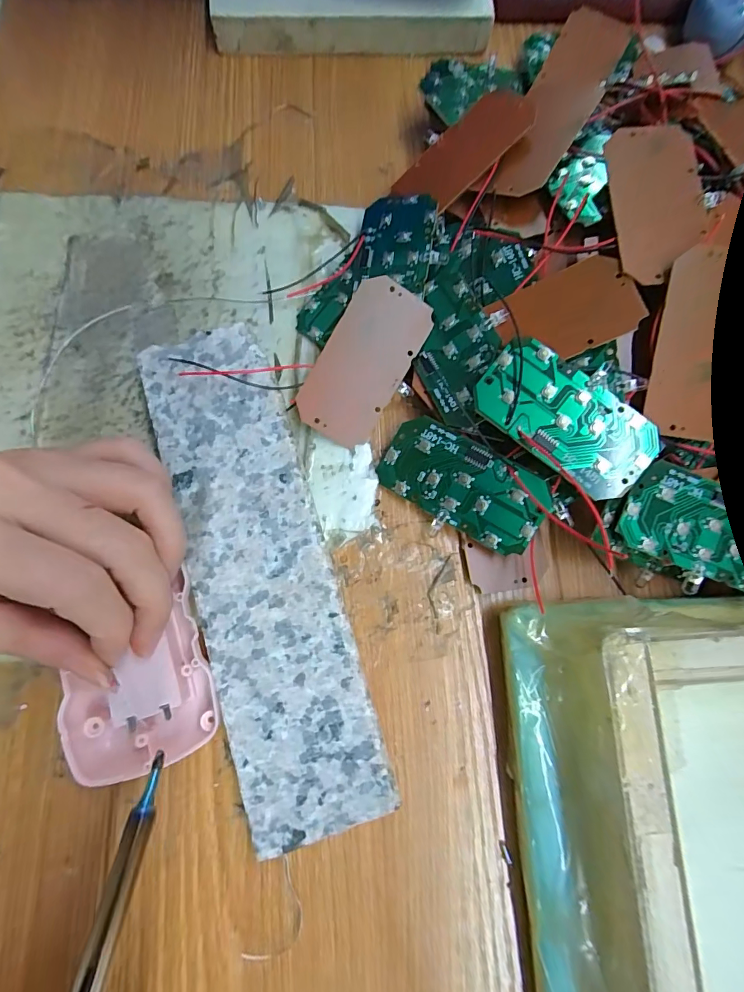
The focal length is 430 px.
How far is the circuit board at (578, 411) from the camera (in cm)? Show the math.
Edges: (490, 365), (641, 476)
Real size ≈ 7.7 cm
Apparent size = √((641 − 490)² + (476 − 365)²) = 187 px
Depth = focal length × real size ÷ apparent size = 430 × 7.7 ÷ 187 = 17.7 cm
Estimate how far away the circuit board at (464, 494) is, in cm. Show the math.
Edges: (389, 442), (540, 526)
Real size ≈ 7.7 cm
Apparent size = √((540 − 389)² + (526 − 442)²) = 173 px
Depth = focal length × real size ÷ apparent size = 430 × 7.7 ÷ 173 = 19.1 cm
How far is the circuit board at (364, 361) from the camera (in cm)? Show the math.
Edges: (405, 288), (322, 436)
Real size ≈ 7.8 cm
Apparent size = √((405 − 322)² + (436 − 288)²) = 170 px
Depth = focal length × real size ÷ apparent size = 430 × 7.8 ÷ 170 = 19.7 cm
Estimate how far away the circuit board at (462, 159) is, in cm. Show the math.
Edges: (420, 195), (521, 96)
Real size ≈ 7.1 cm
Apparent size = √((521 − 420)² + (195 − 96)²) = 141 px
Depth = focal length × real size ÷ apparent size = 430 × 7.1 ÷ 141 = 21.7 cm
